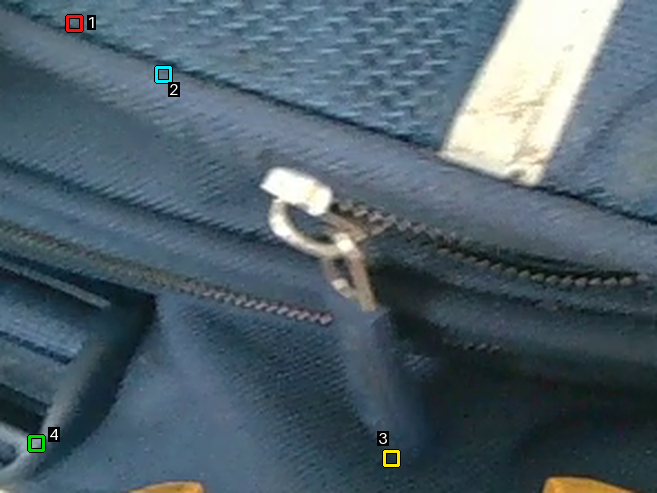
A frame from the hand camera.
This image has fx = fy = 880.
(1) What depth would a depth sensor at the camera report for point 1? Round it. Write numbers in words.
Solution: Nine centimetres
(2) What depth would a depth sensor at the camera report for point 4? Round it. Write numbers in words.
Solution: Fourteen centimetres
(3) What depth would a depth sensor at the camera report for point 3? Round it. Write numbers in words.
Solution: Twelve centimetres
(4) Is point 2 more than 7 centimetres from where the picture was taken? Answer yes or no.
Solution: Yes
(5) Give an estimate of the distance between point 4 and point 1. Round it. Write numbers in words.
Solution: Eight centimetres
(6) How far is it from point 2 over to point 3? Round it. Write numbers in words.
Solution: Six centimetres
